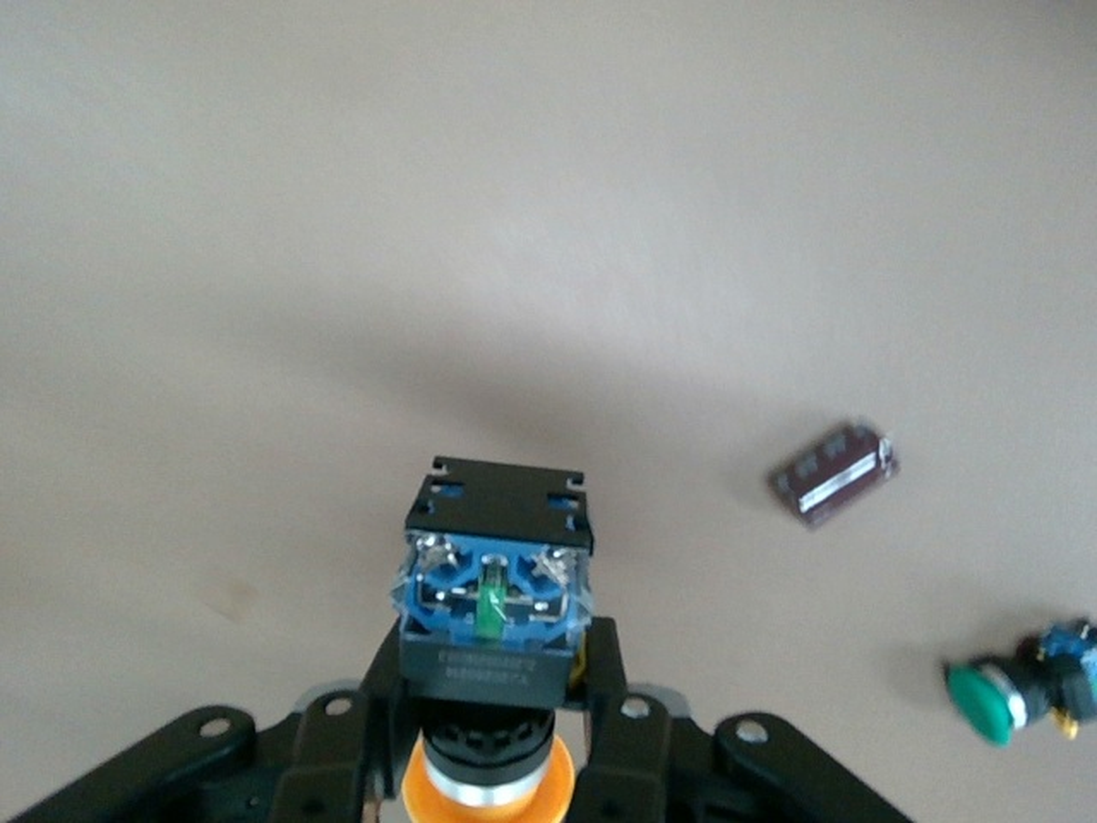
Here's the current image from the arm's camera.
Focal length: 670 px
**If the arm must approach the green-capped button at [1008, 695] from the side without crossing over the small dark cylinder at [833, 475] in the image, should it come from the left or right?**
Right

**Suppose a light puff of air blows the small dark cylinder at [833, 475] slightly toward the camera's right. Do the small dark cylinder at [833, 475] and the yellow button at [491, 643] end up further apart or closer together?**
Further apart

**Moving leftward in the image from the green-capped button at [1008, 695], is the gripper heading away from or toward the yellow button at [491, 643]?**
Toward

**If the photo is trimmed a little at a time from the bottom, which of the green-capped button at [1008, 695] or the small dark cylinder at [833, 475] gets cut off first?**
The green-capped button

